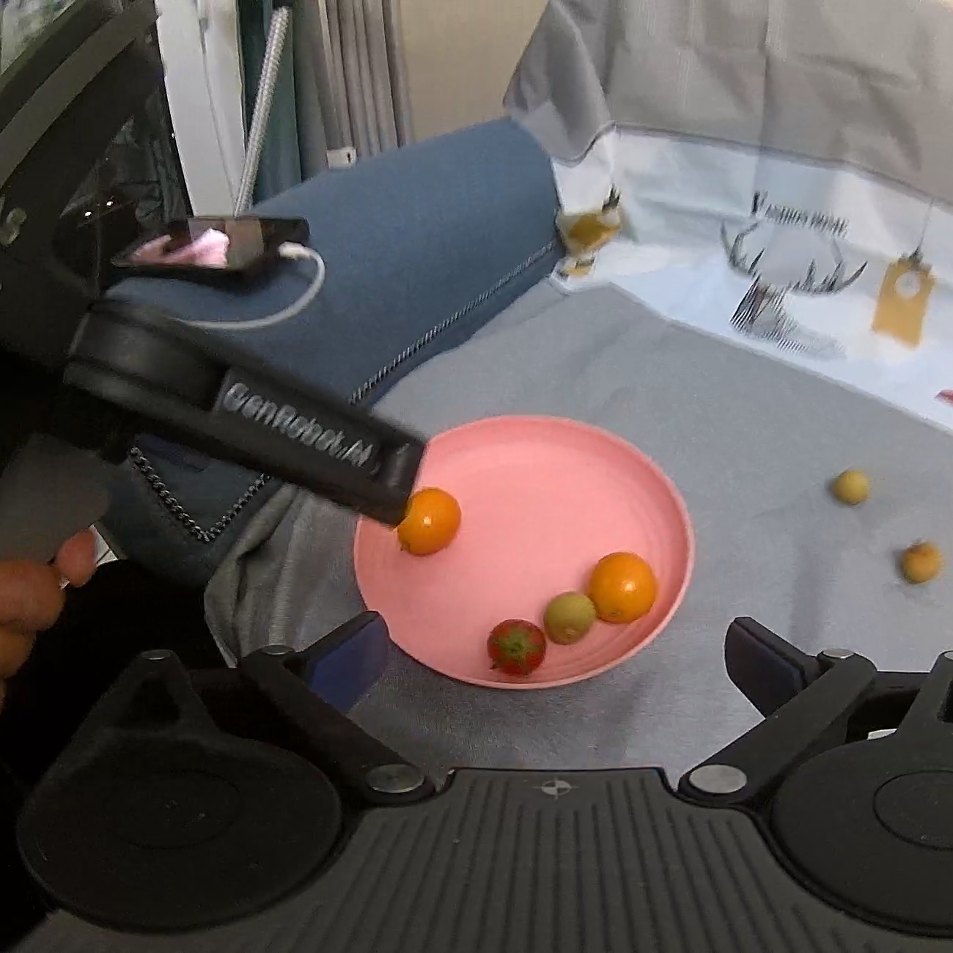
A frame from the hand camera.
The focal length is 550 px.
Q1. The yellow-green round fruit at column 569, row 616 — how wide is it in reality? In cm, please.
A1. 3.0 cm

Q2. How far away does the grey cover at column 919, row 94 sit from the point where this was shot? In cm, please.
A2. 38.5 cm

Q3. How far away from the viewer does the yellow-green round fruit at column 569, row 616 sit? In cm, please.
A3. 28.4 cm

Q4. depth of the yellowish fruit at column 923, row 557
In cm, please.
A4. 31.4 cm

